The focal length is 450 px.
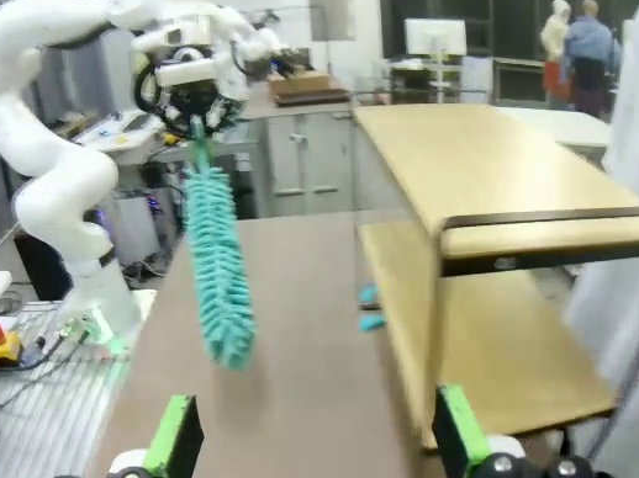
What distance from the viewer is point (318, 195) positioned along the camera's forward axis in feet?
11.019

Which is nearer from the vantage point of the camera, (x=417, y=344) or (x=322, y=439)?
(x=417, y=344)

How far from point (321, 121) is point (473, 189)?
534.1cm

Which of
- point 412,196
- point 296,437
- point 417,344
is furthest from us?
point 296,437

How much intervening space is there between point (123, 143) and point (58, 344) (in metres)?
1.676

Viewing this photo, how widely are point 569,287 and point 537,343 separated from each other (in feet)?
7.031

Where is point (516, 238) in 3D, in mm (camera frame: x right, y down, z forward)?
(117, -2, 248)

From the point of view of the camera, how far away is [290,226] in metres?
1.047

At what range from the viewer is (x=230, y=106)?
0.682 m

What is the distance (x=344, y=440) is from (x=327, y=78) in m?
2.253

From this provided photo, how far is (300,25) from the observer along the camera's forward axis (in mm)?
5389

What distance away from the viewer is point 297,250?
37.22 inches

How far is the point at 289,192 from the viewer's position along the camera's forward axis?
3445 millimetres

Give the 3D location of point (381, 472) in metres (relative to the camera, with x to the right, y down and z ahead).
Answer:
(0.077, 0.275, 0.472)

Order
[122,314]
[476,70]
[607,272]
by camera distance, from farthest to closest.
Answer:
[476,70], [122,314], [607,272]

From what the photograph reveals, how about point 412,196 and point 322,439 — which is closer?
point 412,196

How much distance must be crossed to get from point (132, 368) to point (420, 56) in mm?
5135

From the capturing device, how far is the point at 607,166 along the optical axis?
2.209 ft

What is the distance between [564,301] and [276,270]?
187.8 cm

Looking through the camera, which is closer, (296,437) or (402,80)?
(296,437)

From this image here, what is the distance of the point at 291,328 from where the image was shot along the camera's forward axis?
720 millimetres

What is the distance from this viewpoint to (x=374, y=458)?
0.491 meters

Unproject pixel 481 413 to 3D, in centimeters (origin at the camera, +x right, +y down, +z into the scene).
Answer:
(14.4, 15.0, 35.1)
